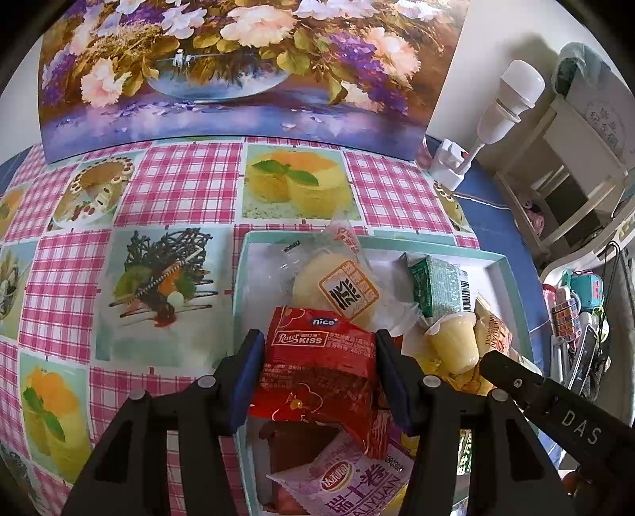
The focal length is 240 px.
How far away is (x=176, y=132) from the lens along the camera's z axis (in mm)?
226

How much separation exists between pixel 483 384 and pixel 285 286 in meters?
0.170

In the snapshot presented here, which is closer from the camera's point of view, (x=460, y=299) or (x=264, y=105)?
(x=460, y=299)

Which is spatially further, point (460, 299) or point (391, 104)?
point (391, 104)

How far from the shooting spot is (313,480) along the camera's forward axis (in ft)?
0.256

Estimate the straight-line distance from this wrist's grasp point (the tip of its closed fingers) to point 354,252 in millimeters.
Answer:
56

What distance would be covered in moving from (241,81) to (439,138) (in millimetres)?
392

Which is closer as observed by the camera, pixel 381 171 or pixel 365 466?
pixel 365 466

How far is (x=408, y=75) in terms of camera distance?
211 mm

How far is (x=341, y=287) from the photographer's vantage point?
138mm

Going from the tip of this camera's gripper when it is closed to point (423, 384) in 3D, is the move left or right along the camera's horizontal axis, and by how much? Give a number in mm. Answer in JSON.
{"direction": "right", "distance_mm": 36}

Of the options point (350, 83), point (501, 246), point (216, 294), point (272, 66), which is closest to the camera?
point (216, 294)

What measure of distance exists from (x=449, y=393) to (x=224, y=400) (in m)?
0.073

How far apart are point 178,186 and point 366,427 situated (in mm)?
245

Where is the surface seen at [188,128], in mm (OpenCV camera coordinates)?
(-155, -174, 227)

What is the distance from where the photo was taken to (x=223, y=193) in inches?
8.25

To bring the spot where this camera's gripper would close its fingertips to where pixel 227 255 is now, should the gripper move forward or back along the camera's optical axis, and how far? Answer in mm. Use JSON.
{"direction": "forward", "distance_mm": 54}

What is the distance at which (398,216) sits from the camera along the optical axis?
0.819 ft

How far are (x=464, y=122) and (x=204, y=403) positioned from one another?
1.867 feet

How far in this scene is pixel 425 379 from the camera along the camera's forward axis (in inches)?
2.86

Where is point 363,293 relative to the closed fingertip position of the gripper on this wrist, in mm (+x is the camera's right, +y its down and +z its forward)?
(27, -23, 8)

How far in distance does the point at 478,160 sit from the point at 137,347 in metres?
0.663

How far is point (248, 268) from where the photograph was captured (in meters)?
0.171

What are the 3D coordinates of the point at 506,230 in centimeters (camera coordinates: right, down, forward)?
(32.4, -7.3, 32.0)

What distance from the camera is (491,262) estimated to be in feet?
0.798

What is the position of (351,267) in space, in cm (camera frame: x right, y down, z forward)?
(2.0, -0.3, 14.2)

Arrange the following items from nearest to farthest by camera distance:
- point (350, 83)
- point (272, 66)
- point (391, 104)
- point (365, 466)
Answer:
1. point (365, 466)
2. point (272, 66)
3. point (350, 83)
4. point (391, 104)
